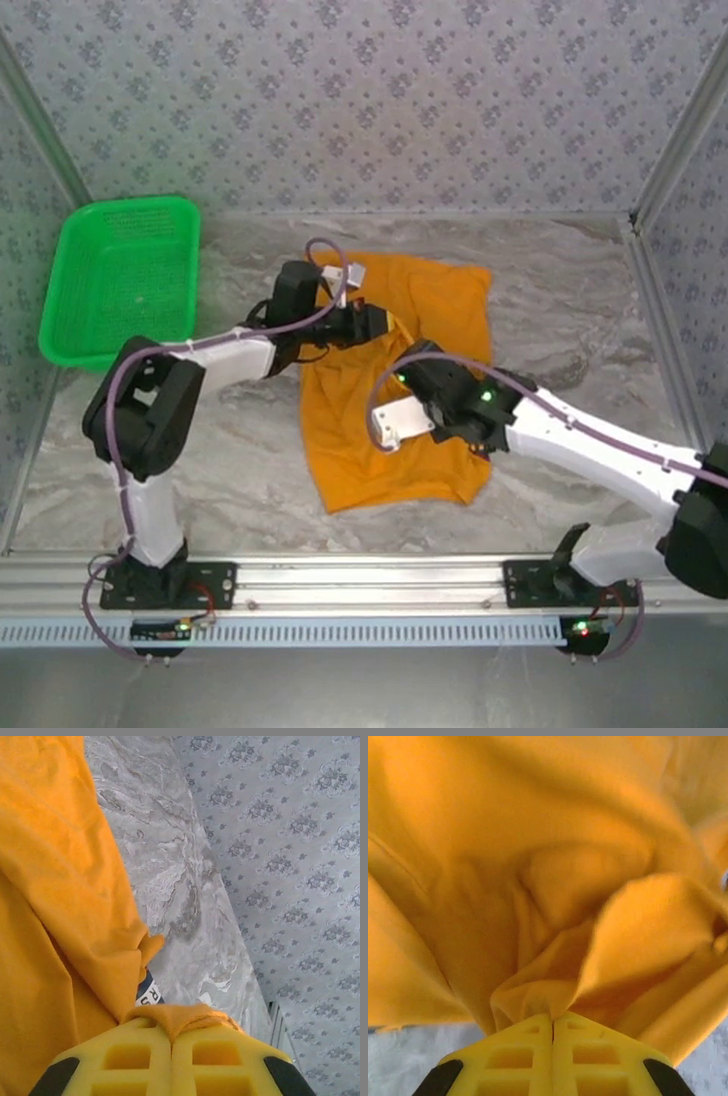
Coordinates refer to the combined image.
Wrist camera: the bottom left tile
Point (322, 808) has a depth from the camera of 0.552 metres.
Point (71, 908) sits 0.199 metres from the camera.
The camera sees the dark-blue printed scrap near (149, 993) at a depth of 0.276 metres.
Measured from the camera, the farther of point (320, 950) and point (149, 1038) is point (320, 950).
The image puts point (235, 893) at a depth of 0.666 metres.
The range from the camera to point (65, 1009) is 0.168 metres.
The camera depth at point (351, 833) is 0.548 metres.
